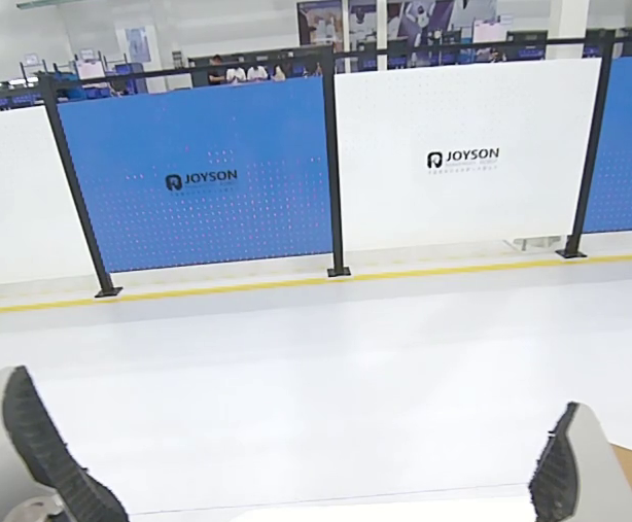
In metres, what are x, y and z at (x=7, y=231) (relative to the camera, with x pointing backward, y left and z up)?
(-2.795, 1.724, 0.176)

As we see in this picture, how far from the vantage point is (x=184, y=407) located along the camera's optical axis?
176.8cm

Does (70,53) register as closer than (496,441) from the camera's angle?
No

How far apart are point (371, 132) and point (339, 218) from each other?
47.2 cm

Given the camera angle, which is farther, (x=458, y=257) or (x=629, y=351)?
(x=458, y=257)

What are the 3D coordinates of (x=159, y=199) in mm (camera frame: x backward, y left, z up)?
(-2831, 861, 333)

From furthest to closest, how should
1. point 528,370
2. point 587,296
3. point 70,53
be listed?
point 70,53, point 587,296, point 528,370

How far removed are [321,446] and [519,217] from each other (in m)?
2.04

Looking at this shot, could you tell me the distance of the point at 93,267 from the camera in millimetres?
2895

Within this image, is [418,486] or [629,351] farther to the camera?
[629,351]

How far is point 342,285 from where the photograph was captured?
2.79 meters

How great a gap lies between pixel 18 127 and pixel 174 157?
31.40 inches

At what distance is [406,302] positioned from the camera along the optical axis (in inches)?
100.88

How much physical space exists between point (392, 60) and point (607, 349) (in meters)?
1.81

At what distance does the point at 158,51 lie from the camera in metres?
8.77

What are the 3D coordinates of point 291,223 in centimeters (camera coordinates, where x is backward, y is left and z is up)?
(-293.1, 13.7, 20.2)

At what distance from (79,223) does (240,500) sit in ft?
6.81

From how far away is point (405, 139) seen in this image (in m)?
2.81

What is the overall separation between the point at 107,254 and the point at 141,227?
0.858 feet

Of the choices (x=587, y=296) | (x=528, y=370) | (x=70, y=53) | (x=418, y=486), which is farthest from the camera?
(x=70, y=53)

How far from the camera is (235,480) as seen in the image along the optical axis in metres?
1.38

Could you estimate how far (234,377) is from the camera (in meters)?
1.95

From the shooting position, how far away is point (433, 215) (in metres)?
2.95
